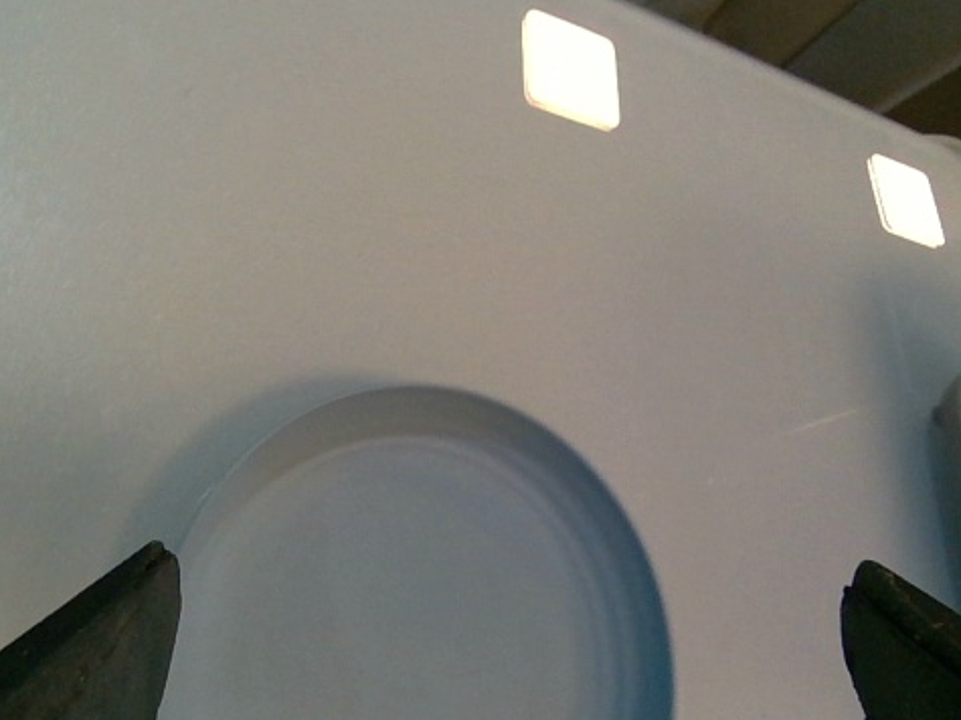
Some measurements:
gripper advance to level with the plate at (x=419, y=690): 4.8 in
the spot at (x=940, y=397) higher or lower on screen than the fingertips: higher
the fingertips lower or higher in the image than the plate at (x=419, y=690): higher
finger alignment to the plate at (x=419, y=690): 0.5 in left, 6.4 in down
